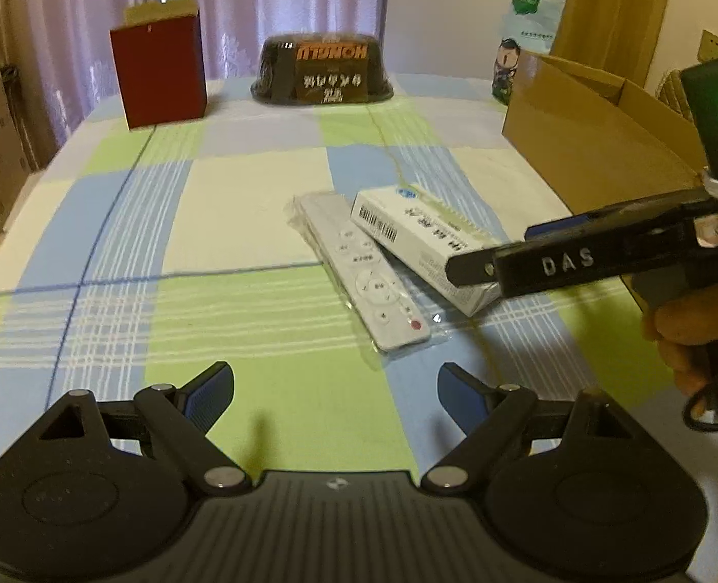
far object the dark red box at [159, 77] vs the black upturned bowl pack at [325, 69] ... the black upturned bowl pack
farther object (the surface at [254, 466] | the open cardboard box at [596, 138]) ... the open cardboard box at [596, 138]
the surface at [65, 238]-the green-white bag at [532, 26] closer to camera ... the surface at [65, 238]
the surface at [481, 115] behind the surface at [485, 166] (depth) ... 0.106 meters
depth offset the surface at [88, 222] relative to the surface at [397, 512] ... 0.231 meters
